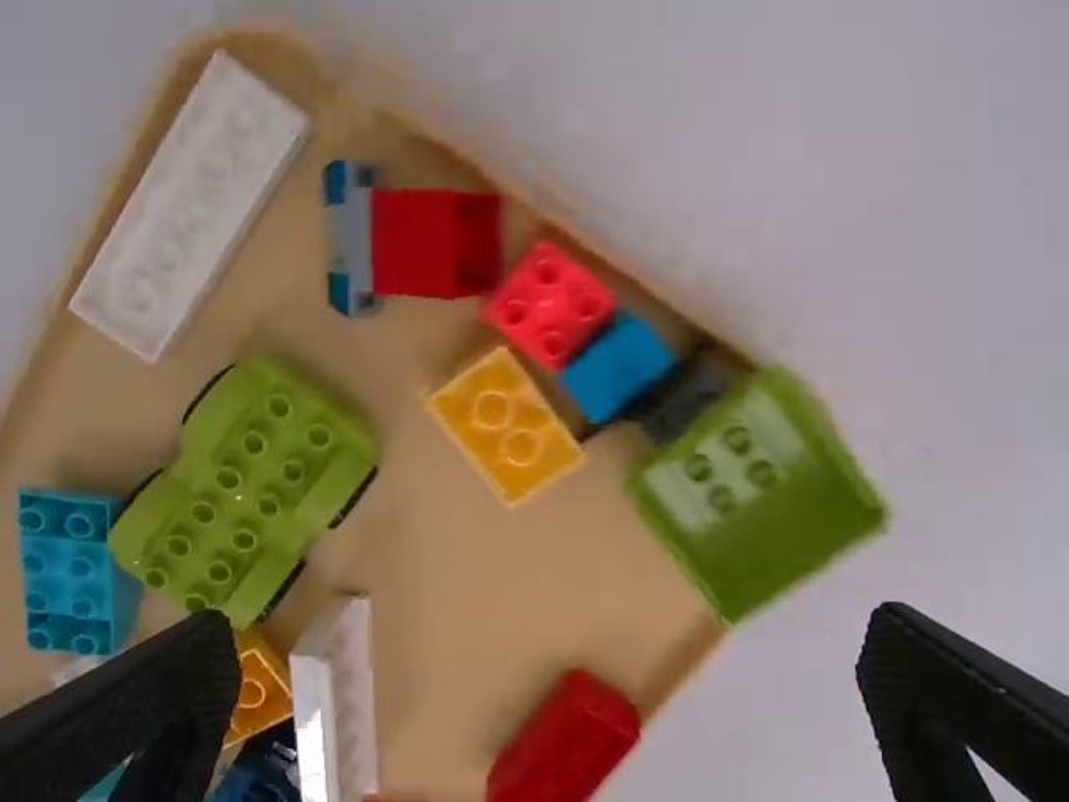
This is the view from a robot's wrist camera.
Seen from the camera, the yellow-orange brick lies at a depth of 23 centimeters.
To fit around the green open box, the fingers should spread 7 centimeters.
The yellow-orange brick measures 3 centimeters across.
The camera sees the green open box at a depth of 22 centimeters.
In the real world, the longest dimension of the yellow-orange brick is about 5 centimeters.
